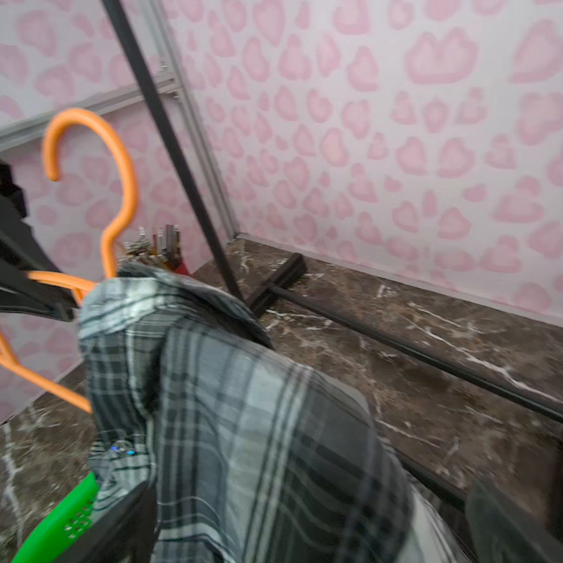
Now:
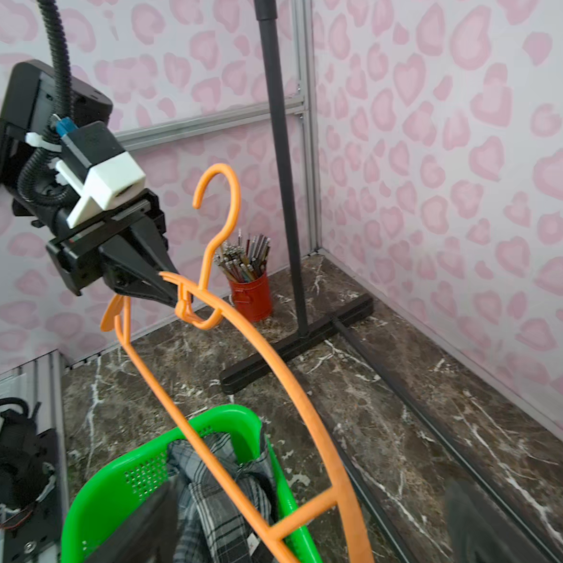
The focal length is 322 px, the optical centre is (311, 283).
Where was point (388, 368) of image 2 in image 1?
[335, 310]
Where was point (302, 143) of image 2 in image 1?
[185, 125]
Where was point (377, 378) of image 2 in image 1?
[328, 323]
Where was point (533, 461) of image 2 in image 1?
[484, 336]
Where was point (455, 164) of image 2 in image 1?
[337, 89]
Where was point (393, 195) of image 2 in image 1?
[290, 145]
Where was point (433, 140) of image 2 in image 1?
[310, 72]
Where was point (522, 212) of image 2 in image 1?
[407, 111]
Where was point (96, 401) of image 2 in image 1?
[14, 471]
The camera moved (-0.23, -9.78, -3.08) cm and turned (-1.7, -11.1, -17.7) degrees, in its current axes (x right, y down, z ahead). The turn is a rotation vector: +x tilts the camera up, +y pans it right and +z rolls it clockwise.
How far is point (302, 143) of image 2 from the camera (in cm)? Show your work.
Match in image 1: (185, 125)
Lens distortion: small, but non-square pixels can throw off triangulation
Estimated depth ≈ 85.7 cm
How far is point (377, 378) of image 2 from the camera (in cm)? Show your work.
Match in image 1: (328, 323)
Lens distortion: small, but non-square pixels can throw off triangulation
Estimated depth ≈ 64.5 cm
